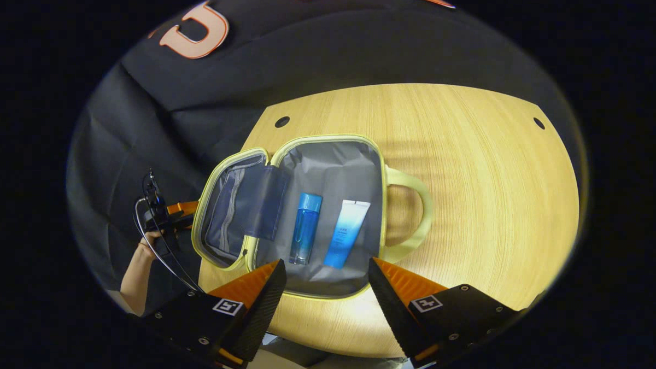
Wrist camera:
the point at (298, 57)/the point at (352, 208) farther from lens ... point at (298, 57)
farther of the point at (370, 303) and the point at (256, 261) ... point at (256, 261)
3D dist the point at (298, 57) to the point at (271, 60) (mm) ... 78
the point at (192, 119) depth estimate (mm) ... 515
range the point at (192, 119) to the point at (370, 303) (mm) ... 877
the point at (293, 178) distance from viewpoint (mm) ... 357
